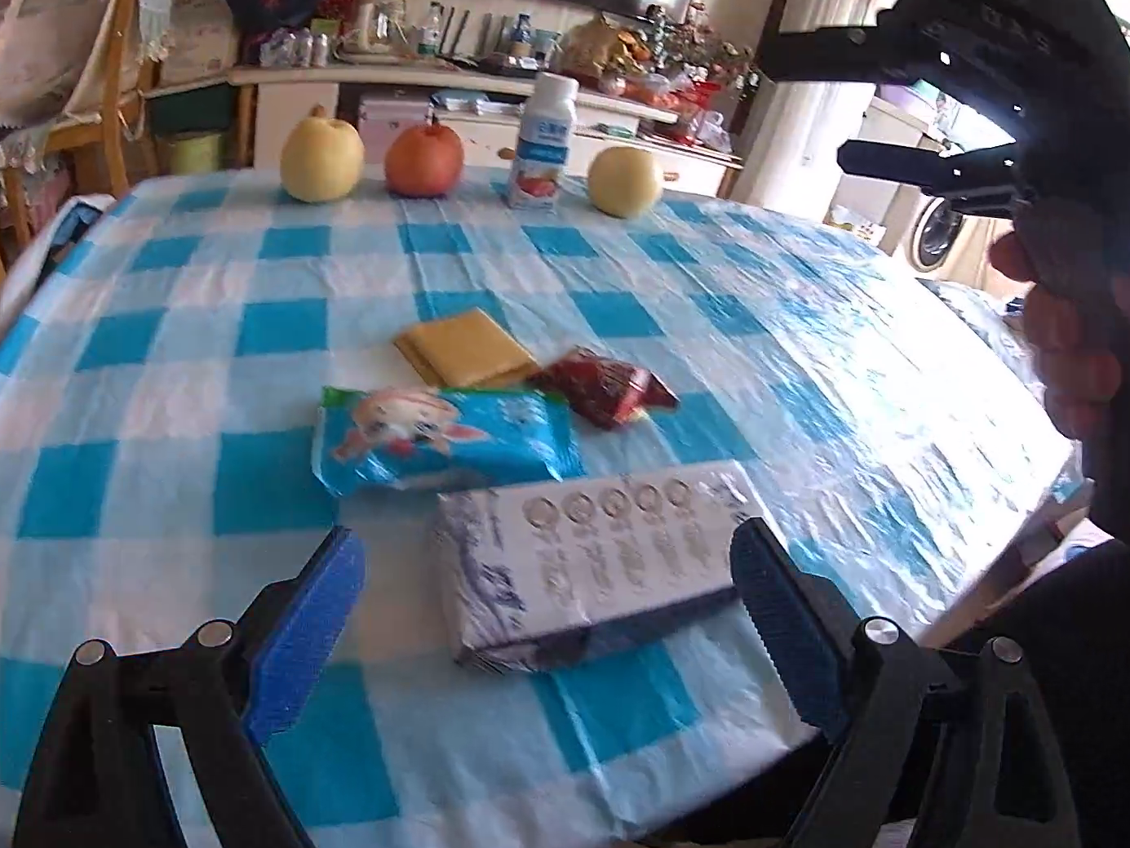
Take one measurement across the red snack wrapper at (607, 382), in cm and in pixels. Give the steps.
Actual size ≈ 3.5 cm
Edges: (585, 419), (620, 362)
Apparent size = √((620 − 585)² + (419 − 362)²) = 67 px
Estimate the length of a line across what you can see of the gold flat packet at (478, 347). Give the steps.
Actual size ≈ 7.0 cm
Edges: (398, 349), (522, 346)
Apparent size = √((522 − 398)² + (349 − 346)²) = 124 px
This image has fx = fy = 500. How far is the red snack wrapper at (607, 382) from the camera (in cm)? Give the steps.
Distance = focal length × actual size ÷ apparent size = 500 × 3.5 ÷ 67 = 26.1 cm
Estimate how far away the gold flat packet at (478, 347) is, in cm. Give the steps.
Distance = focal length × actual size ÷ apparent size = 500 × 7.0 ÷ 124 = 28.2 cm
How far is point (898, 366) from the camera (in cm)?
42.2
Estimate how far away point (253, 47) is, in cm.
101.7
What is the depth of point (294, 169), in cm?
36.1
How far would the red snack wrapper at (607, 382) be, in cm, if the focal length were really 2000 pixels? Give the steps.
Distance = focal length × actual size ÷ apparent size = 2000 × 3.5 ÷ 67 = 104.5 cm
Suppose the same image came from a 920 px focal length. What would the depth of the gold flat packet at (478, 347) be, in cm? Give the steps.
Distance = focal length × actual size ÷ apparent size = 920 × 7.0 ÷ 124 = 51.9 cm
